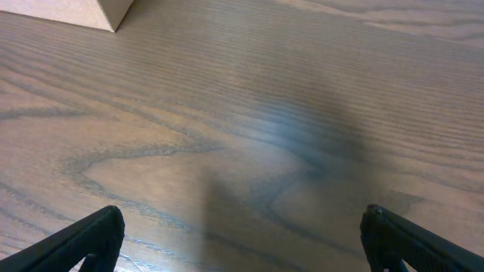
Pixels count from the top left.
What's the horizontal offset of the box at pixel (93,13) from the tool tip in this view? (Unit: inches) 5 inches left.
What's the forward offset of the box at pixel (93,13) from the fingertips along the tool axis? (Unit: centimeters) 17 centimeters.
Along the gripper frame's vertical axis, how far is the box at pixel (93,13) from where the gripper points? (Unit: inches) 3 inches up.
